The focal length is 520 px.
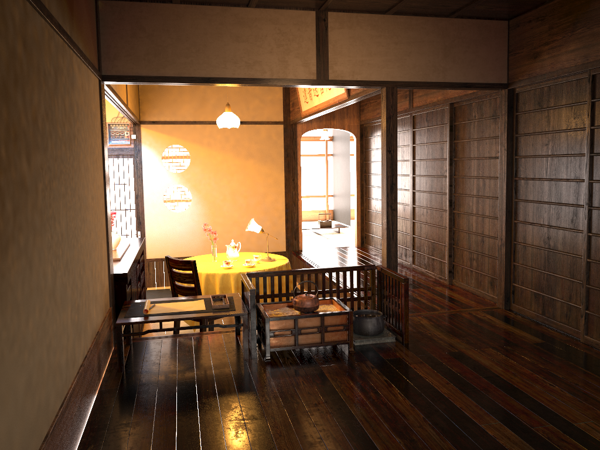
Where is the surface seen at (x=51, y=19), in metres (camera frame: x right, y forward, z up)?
(-1.11, 2.32, 0.85)

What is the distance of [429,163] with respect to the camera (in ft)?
20.3

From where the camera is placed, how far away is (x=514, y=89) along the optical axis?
181 inches

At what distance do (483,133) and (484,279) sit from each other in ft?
4.76

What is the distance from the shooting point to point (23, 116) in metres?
1.90

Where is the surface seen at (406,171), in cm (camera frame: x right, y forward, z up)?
(140, 681, 50)

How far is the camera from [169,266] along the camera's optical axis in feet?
16.3

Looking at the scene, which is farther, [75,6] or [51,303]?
[75,6]

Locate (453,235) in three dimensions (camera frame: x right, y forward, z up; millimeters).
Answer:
(1699, 5760, -287)

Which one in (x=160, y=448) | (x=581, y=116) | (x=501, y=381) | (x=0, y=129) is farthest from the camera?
(x=581, y=116)

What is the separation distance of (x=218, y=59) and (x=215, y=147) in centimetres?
393

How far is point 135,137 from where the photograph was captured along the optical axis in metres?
7.60

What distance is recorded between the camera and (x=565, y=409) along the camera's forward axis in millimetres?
2837

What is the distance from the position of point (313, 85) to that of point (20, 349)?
121 inches

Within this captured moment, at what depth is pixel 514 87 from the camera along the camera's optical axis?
14.9 feet

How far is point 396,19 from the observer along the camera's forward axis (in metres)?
4.35

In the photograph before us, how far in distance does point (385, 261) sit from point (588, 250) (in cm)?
155

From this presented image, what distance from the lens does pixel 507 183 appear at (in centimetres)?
469

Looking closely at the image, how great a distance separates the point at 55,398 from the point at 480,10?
161 inches

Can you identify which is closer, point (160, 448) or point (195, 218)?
point (160, 448)

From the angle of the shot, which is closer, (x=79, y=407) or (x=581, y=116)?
(x=79, y=407)

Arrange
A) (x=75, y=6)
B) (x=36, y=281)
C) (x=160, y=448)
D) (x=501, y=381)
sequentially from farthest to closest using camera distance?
(x=501, y=381), (x=75, y=6), (x=160, y=448), (x=36, y=281)

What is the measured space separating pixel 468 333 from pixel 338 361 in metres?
1.20
